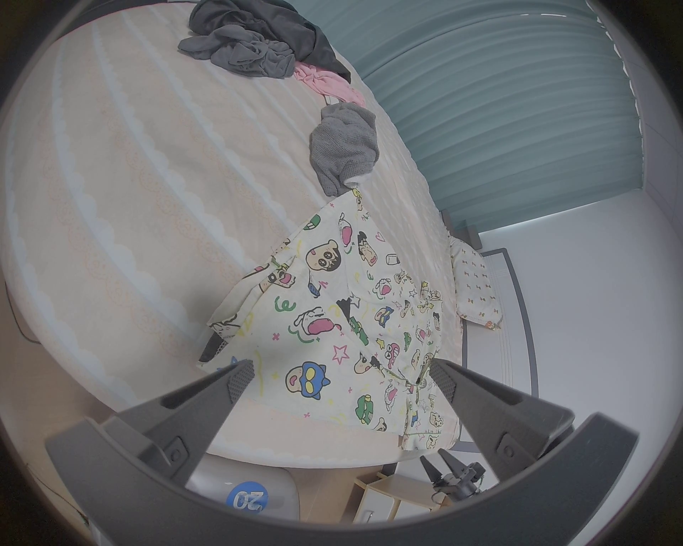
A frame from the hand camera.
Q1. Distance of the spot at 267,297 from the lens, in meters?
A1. ~0.150 m.

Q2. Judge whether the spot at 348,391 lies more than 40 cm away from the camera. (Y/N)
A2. N.

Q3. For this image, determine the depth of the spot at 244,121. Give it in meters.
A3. ~0.189 m.

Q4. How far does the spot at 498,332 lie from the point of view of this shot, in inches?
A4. ~36.4 in.

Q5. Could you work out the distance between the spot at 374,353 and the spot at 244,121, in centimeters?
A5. ~38.3 cm.

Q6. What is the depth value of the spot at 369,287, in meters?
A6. ~0.311 m.

